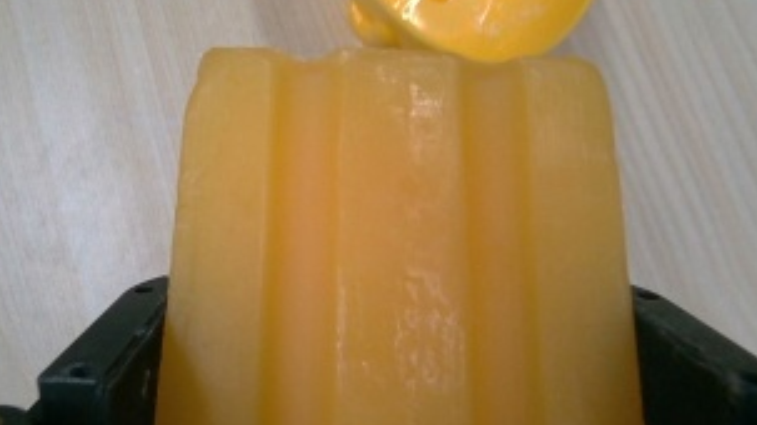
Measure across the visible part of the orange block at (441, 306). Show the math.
Actual size ≈ 6.6 cm
Opposite edges: (168, 306), (630, 306)
Size in the image = 630 - 168 = 462 px
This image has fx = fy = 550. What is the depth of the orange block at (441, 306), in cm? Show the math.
Distance from the camera = focal length * actual size / size in the image = 550 * 6.6 / 462 = 7.9 cm
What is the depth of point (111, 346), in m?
0.069
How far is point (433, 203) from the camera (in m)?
0.078
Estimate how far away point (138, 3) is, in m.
0.191
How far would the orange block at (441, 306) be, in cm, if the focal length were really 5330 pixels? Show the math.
Distance from the camera = focal length * actual size / size in the image = 5330 * 6.6 / 462 = 76.1 cm
